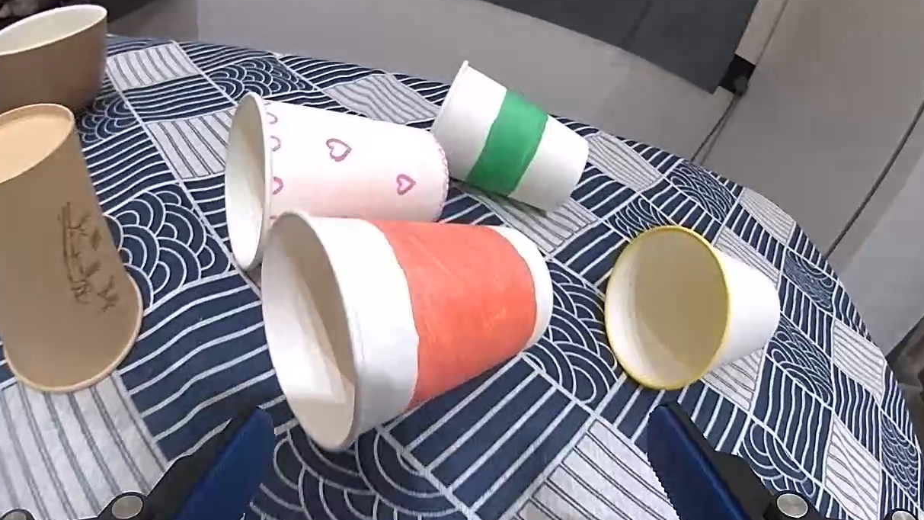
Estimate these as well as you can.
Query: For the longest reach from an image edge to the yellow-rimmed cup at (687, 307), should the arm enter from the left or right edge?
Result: Left.
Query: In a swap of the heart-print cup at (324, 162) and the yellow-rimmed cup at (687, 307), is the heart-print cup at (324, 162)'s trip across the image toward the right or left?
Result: Right.
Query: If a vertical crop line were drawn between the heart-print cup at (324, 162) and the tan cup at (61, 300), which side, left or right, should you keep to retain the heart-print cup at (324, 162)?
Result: Right.
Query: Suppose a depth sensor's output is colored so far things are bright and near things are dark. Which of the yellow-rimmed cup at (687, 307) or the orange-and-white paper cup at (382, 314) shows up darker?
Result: The orange-and-white paper cup.
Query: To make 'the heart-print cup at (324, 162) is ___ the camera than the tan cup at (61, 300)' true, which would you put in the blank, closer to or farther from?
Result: Farther from.
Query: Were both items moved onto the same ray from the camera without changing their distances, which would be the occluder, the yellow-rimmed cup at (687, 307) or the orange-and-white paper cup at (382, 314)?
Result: The orange-and-white paper cup.
